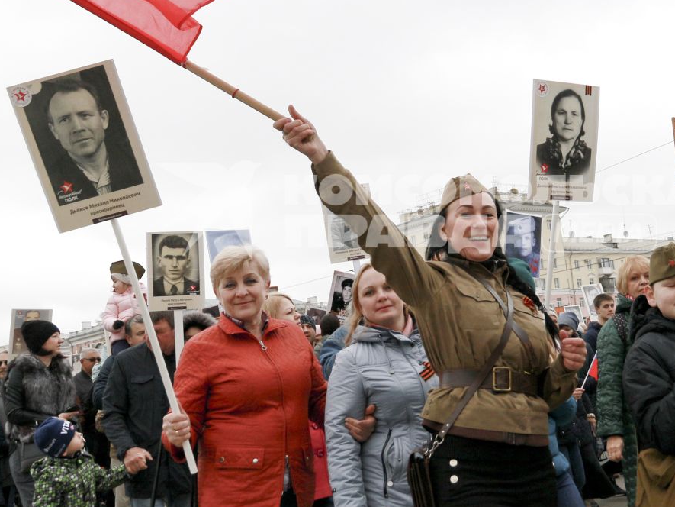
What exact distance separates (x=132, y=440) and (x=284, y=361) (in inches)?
105

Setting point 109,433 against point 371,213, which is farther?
point 109,433

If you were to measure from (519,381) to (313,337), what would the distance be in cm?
742

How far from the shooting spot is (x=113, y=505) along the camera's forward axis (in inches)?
401

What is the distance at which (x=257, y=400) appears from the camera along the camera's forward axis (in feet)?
14.6

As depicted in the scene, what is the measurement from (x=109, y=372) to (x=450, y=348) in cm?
419

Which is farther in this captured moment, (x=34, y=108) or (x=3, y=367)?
(x=3, y=367)

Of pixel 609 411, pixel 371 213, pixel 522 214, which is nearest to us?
pixel 371 213

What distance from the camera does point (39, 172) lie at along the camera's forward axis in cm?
592

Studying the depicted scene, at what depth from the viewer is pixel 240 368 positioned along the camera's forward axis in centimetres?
445

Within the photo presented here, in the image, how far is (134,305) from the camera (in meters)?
10.4

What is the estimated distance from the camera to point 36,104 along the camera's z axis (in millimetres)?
5882

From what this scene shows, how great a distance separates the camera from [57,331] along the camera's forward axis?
848cm

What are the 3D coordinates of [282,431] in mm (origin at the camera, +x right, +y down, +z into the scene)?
(-231, 771, 4420)

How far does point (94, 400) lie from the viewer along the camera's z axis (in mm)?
8735

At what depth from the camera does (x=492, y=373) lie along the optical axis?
3292 millimetres

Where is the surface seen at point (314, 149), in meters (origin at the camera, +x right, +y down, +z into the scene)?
(-0.07, -0.32, 3.10)

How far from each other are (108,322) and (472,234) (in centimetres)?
764

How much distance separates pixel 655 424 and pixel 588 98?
193 inches

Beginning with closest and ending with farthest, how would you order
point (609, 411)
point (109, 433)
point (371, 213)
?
point (371, 213) → point (609, 411) → point (109, 433)

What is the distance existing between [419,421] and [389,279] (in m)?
1.42

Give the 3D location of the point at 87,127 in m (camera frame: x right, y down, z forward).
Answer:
(-1.43, -0.73, 5.91)
